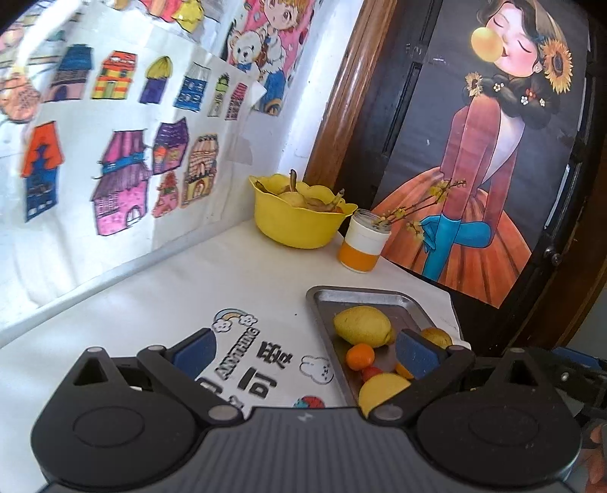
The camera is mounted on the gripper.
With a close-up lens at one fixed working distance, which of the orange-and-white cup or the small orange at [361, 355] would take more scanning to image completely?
the orange-and-white cup
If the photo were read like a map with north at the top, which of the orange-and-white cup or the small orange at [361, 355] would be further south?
the small orange
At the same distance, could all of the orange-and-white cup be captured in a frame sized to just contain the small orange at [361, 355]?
no
